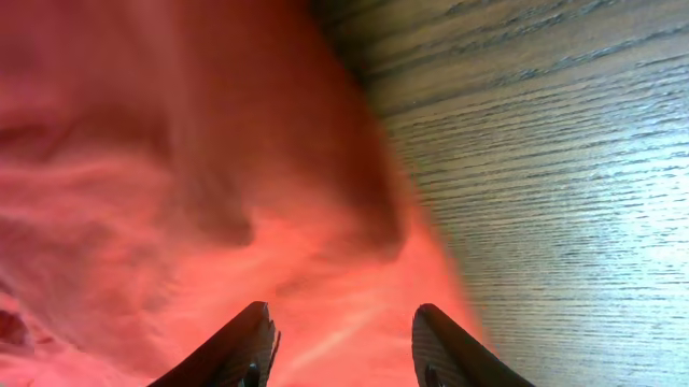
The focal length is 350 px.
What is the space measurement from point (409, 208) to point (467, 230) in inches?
0.77

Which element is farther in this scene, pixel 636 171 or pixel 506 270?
pixel 506 270

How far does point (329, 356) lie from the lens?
17.2 centimetres

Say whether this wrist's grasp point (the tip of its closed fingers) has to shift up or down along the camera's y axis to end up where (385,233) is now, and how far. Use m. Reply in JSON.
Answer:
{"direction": "up", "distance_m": 0.021}

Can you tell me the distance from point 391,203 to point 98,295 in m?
0.181

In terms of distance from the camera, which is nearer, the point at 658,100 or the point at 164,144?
the point at 658,100

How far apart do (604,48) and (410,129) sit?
0.046 metres

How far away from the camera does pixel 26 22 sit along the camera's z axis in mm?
116

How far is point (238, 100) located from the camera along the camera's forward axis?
0.353ft

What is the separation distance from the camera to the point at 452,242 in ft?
0.376

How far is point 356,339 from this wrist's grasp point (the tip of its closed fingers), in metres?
0.071

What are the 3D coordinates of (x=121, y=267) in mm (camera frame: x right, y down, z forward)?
(-113, 38, 178)

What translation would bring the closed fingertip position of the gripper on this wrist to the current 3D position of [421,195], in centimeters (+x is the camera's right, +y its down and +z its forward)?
(2.5, -3.4, 1.4)

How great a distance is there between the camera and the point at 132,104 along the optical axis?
122 millimetres

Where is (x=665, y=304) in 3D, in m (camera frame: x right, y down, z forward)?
(0.096, 0.033, 0.103)

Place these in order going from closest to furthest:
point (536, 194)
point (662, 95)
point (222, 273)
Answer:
point (662, 95)
point (536, 194)
point (222, 273)

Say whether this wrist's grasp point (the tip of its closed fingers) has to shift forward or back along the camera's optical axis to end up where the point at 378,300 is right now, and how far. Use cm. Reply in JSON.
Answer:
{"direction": "forward", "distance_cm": 4.4}

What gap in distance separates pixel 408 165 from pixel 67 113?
0.430ft

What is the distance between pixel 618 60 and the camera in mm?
75

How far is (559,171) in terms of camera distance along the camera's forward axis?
9.2cm

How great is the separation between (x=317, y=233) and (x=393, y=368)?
84 millimetres

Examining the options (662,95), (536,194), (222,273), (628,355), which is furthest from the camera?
(222,273)

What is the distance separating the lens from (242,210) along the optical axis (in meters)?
0.131

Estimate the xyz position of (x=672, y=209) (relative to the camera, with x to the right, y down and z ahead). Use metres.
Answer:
(0.084, 0.004, 0.088)

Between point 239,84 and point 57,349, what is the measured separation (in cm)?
25.7

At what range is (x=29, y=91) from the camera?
13.4cm

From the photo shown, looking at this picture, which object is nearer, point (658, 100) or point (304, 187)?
point (658, 100)
